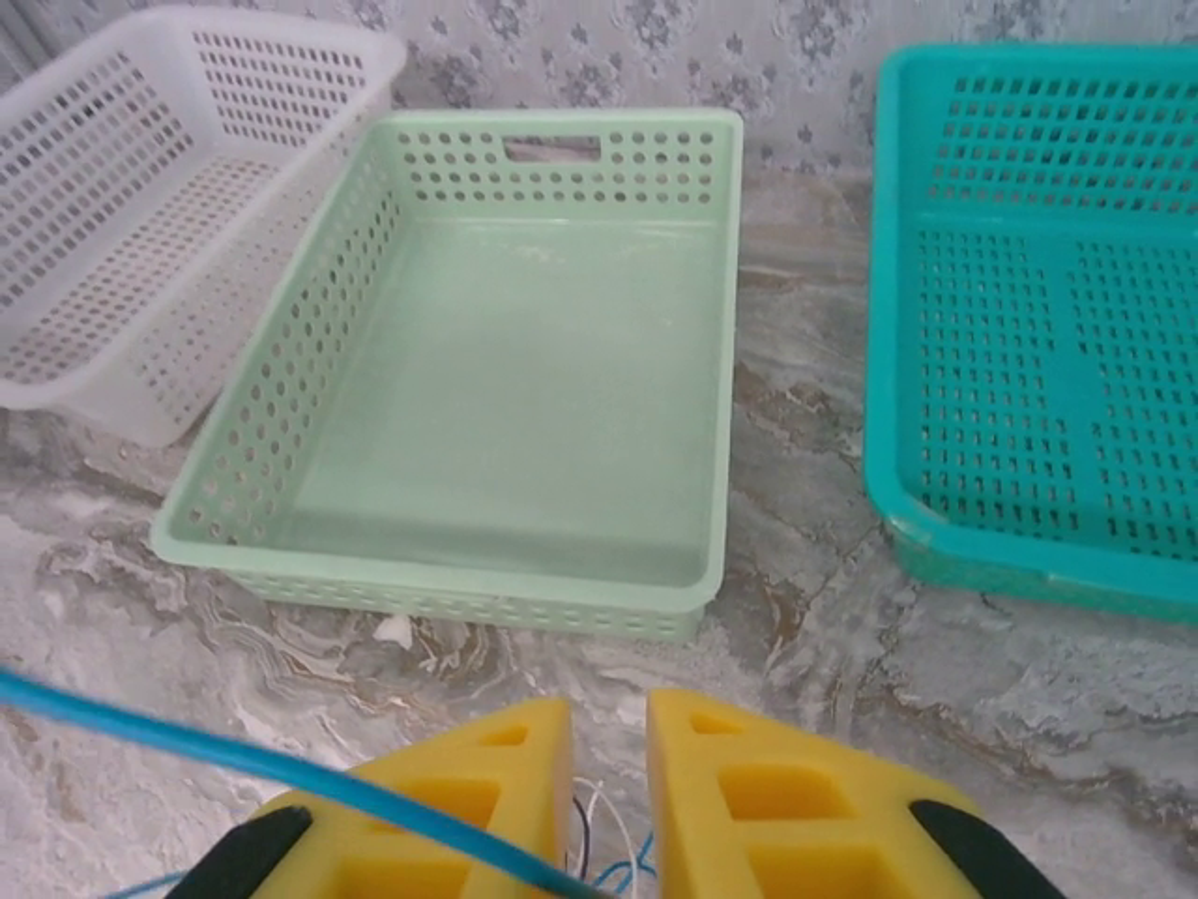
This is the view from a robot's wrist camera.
Seen through the back of a slide of this image, which side holds the teal basket @ column 1034, row 384, right or left? -> Left.
If the robot grabbed at the view's centre and missed the white basket @ column 173, row 150, which way should the next attempt move, left or right? -> Left.
